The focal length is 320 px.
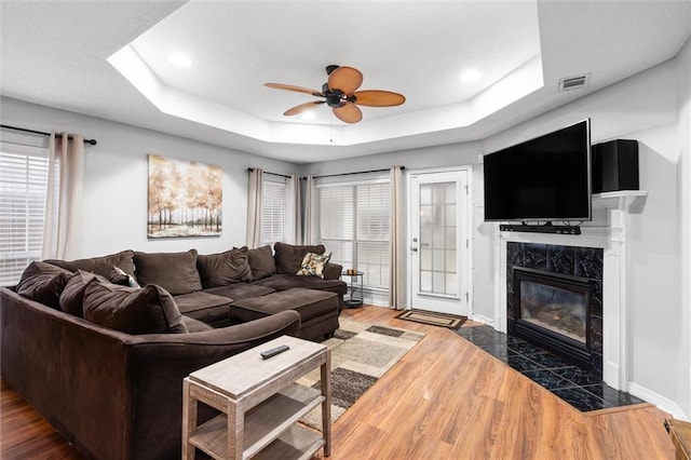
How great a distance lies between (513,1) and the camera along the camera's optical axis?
212cm

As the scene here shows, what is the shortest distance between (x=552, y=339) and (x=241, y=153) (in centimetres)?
483

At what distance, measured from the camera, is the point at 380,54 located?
280 centimetres

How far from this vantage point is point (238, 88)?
349 cm

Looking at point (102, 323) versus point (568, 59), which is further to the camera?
point (568, 59)

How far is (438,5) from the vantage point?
2.17m

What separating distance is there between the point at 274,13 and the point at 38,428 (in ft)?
10.3

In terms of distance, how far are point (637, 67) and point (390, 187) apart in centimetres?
318

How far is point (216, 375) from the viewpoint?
1.38 m

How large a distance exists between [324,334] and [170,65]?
310 centimetres

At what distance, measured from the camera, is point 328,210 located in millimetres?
6016

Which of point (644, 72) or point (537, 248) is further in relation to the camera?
point (537, 248)

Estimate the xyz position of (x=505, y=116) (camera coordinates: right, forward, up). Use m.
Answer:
(1.75, 3.50, 1.24)

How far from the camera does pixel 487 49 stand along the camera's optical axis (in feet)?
8.86

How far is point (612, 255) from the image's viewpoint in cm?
263

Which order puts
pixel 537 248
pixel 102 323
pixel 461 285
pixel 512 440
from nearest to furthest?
pixel 102 323, pixel 512 440, pixel 537 248, pixel 461 285

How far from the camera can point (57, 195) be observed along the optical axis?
3.21 meters

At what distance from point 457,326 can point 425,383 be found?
1727 millimetres

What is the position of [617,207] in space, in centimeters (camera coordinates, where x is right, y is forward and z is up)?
(219, 259, 18)

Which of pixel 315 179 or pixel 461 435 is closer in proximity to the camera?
pixel 461 435

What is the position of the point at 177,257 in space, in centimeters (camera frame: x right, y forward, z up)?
(-197, 376, -32)

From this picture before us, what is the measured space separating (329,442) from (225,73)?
3240 mm

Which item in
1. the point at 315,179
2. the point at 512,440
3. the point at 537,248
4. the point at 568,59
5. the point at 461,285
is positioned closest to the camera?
the point at 512,440
